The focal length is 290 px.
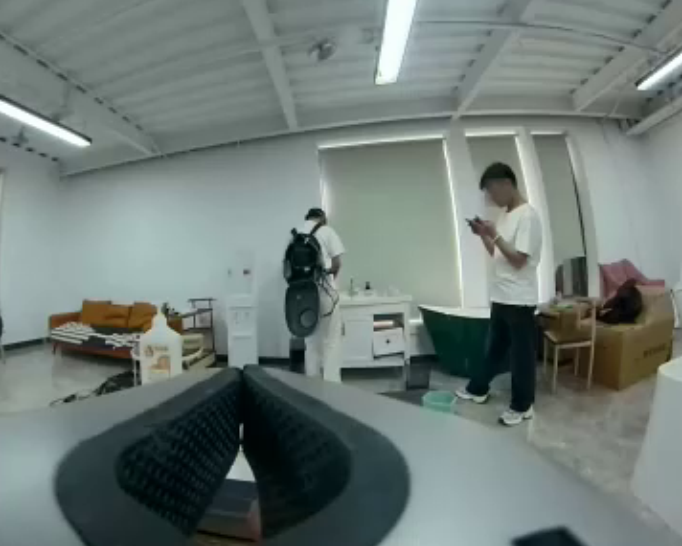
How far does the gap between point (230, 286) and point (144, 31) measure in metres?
2.611

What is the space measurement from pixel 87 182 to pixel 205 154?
7.105 feet

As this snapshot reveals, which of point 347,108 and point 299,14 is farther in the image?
point 347,108

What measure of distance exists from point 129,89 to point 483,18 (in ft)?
11.100

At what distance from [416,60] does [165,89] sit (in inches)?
100.76

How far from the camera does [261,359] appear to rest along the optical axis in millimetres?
3437

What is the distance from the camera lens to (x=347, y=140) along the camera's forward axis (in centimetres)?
348.9

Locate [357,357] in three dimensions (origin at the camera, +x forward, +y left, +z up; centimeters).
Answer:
(297.5, -17.7, -83.6)

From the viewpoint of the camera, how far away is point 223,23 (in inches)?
61.92

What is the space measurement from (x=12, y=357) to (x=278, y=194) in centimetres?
422.9

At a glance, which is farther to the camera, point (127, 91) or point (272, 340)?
point (272, 340)

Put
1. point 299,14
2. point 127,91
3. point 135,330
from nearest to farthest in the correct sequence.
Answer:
point 299,14 < point 127,91 < point 135,330

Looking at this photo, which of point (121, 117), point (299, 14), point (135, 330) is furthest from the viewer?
point (135, 330)

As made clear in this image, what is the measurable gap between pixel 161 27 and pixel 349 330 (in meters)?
3.166

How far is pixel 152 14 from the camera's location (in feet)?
4.112

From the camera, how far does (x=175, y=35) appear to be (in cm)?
153.2

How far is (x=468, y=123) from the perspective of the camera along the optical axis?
3.562 meters

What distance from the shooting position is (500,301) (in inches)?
83.25

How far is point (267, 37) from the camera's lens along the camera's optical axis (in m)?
1.690

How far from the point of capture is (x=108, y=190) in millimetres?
3242

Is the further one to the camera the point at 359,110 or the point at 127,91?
the point at 359,110

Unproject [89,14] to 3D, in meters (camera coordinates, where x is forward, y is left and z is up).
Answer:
(1.004, 1.635, 1.821)

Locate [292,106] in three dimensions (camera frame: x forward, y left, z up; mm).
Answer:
(2746, 438, 1762)
